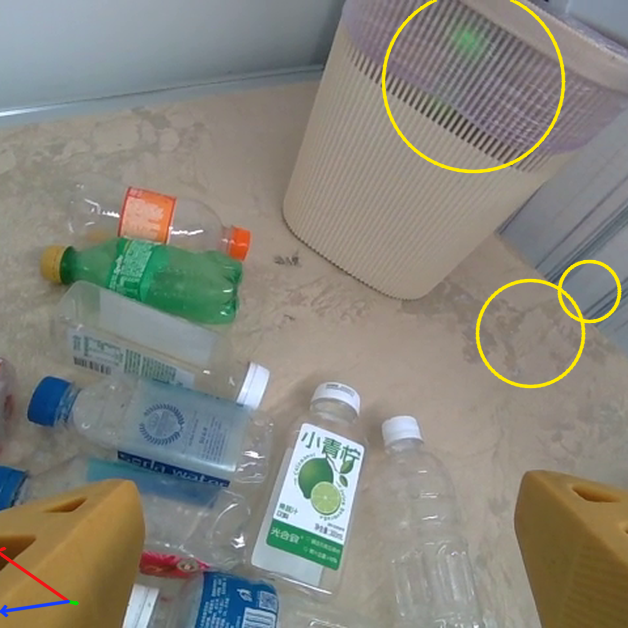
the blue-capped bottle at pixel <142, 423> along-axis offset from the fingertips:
19.8 centimetres
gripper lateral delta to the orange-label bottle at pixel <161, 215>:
14.0 centimetres to the left
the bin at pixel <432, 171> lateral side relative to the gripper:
Right
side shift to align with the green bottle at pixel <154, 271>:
13.4 centimetres to the left
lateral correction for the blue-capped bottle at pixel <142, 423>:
Left
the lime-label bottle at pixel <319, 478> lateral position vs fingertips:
0.3 centimetres to the left
